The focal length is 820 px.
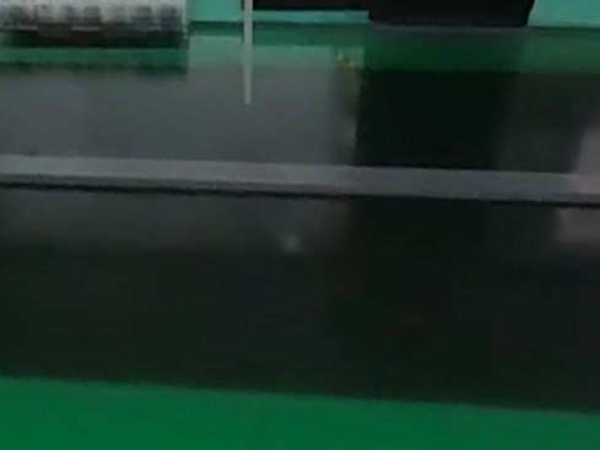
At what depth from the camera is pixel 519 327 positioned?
0.959 metres

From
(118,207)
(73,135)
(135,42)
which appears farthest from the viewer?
(118,207)

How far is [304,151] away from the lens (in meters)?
1.337

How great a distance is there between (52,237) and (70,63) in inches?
15.30

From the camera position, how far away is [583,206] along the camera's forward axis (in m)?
0.897

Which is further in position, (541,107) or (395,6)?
(541,107)

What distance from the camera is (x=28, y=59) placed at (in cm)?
118.6

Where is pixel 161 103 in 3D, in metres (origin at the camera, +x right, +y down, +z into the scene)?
(-0.218, -0.192, 1.275)

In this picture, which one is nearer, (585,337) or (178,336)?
(585,337)

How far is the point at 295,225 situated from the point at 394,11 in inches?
17.63

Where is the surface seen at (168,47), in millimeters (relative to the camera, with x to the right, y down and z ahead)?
(-194, -265, 1196)

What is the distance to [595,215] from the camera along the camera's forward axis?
0.901 meters

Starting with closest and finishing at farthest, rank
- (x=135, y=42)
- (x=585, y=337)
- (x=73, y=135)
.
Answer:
(x=585, y=337) → (x=135, y=42) → (x=73, y=135)

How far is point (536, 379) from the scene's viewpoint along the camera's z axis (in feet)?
3.103

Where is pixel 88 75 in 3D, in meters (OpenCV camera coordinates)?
(-0.329, -0.234, 1.243)

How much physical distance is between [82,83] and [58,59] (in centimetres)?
6.7

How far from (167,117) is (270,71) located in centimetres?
17.8

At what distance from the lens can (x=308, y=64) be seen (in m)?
1.290

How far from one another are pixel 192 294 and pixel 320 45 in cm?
55.7

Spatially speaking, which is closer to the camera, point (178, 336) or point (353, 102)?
point (353, 102)

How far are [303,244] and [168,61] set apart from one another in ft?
1.546

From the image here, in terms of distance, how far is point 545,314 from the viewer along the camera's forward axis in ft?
3.091

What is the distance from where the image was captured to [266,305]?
1.584 meters
